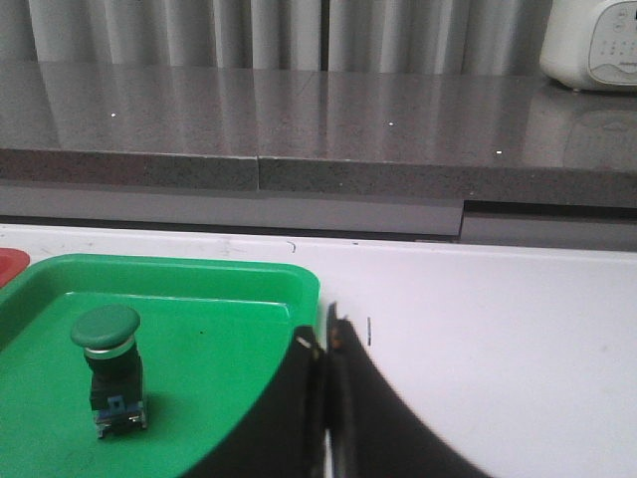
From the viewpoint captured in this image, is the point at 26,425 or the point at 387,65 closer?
the point at 26,425

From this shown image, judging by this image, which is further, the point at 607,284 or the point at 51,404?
the point at 607,284

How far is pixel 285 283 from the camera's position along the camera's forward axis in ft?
1.419

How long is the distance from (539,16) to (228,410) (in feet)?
3.339

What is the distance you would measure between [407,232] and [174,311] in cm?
27.1

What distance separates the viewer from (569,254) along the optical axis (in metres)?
0.527

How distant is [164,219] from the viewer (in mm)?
575

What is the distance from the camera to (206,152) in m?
0.527

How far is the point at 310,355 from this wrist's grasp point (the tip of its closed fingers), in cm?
2.3

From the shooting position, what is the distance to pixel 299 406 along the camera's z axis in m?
0.078

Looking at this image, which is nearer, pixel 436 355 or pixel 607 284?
pixel 436 355

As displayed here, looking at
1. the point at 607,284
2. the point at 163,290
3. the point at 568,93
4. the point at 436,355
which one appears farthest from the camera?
the point at 568,93

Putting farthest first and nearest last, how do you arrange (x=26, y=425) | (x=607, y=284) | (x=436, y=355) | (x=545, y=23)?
(x=545, y=23)
(x=607, y=284)
(x=436, y=355)
(x=26, y=425)

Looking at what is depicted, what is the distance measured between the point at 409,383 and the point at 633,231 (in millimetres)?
344

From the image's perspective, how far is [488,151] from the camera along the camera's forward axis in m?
0.547

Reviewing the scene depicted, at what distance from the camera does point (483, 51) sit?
1.059 m

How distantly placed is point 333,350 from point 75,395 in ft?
1.008

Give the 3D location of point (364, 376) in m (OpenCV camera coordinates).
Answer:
(0.009, 0.026, 0.087)

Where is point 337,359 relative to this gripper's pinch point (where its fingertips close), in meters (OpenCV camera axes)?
(0.001, -0.007, -0.024)

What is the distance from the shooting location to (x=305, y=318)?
37.5 cm

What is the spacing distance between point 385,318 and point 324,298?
59 mm

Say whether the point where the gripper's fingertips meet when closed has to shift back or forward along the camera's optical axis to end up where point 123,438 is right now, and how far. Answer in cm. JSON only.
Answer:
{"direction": "forward", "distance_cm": 19.0}

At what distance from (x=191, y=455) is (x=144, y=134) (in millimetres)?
398

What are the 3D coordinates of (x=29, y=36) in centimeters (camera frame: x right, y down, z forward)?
(-62.4, -41.7, 107.8)

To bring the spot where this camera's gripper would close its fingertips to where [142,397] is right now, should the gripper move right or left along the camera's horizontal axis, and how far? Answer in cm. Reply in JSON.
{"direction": "left", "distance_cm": 11.0}

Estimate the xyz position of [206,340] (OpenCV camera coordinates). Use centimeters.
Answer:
(-8.7, 9.0, 39.1)

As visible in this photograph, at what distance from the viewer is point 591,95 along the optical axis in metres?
0.856
